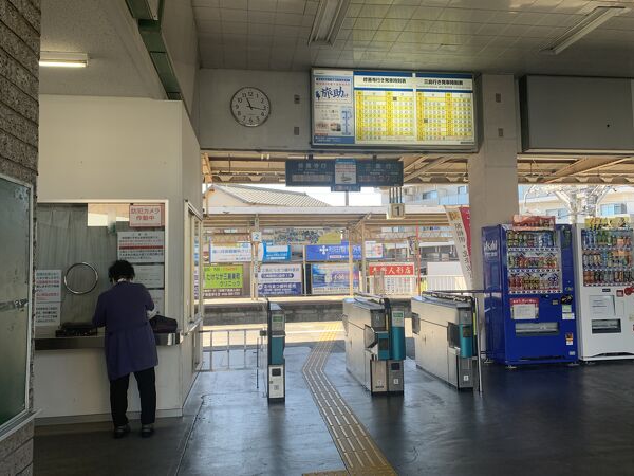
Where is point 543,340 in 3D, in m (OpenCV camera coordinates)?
(3.26, 1.47, 6.70)

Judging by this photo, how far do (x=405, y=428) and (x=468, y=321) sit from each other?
1.69 m

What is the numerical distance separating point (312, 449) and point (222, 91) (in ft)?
16.9

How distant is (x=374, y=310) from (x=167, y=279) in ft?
7.75

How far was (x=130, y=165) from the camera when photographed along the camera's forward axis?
16.1 ft

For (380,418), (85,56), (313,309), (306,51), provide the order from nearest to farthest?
(85,56) → (380,418) → (306,51) → (313,309)

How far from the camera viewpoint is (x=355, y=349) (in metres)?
6.36

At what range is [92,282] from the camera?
16.2 ft

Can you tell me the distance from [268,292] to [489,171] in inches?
413

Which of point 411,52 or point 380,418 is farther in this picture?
point 411,52

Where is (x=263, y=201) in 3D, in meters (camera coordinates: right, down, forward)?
(-2.71, -1.85, 23.91)

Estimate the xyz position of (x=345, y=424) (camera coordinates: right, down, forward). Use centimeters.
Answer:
(27, 177, 444)

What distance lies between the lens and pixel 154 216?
16.0ft

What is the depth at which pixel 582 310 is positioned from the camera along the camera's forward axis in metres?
6.85

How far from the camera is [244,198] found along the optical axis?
22.9 m

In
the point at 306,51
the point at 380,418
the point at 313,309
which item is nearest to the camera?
the point at 380,418

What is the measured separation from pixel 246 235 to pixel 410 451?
1272cm

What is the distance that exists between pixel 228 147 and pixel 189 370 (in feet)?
10.5

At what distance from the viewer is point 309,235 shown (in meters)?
17.3

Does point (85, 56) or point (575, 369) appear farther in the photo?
point (575, 369)

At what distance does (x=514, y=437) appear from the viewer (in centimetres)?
403

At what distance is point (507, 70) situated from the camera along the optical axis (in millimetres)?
7181

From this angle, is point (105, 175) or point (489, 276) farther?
point (489, 276)
